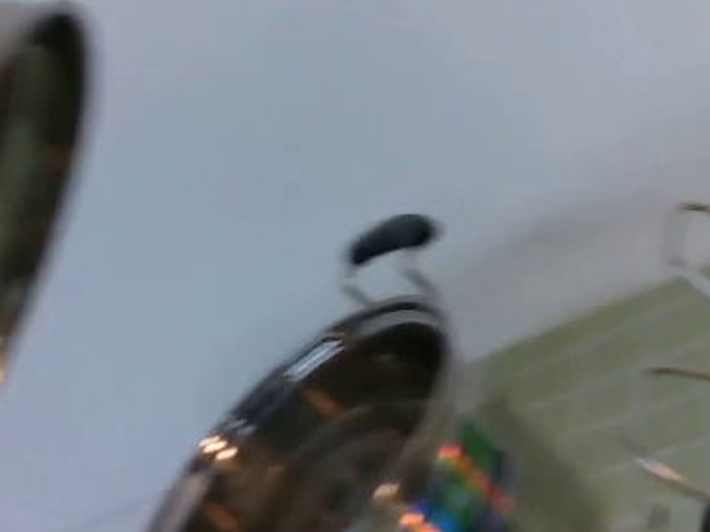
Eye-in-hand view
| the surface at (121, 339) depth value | 940mm |
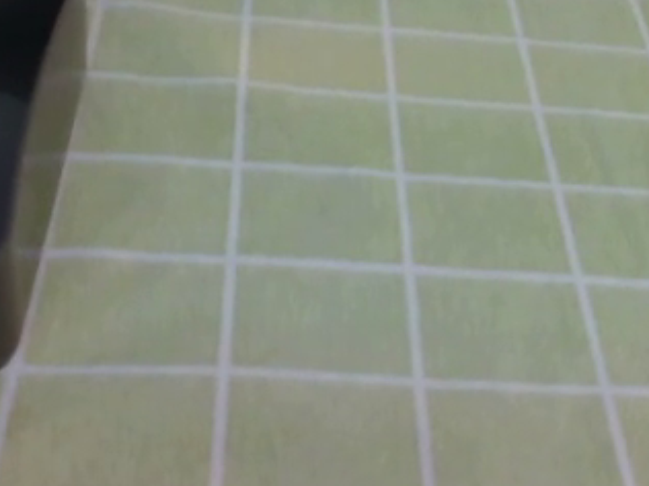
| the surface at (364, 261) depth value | 467mm |
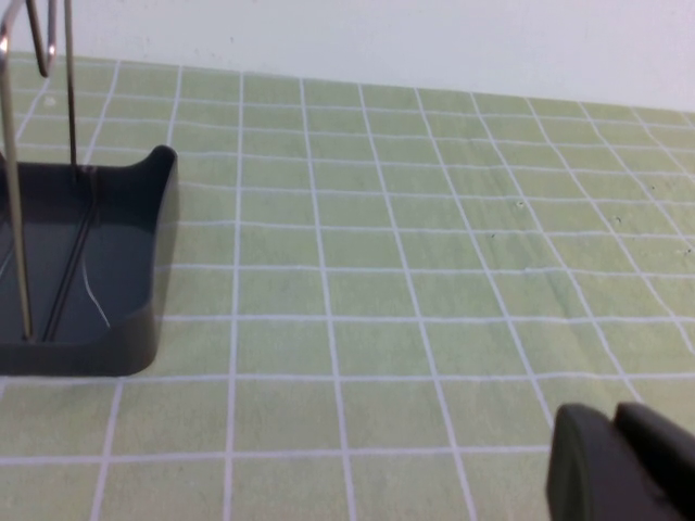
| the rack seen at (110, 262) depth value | 482mm |
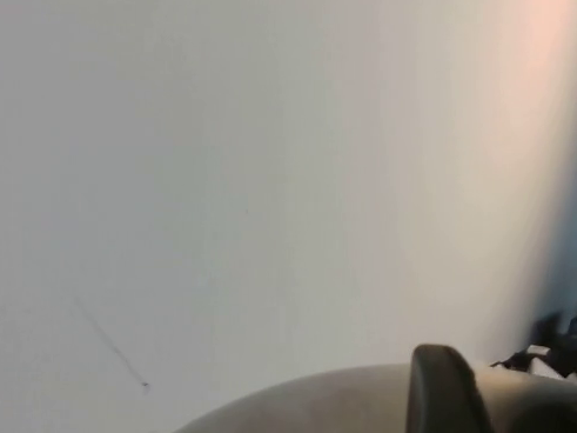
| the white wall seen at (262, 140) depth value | 607mm |
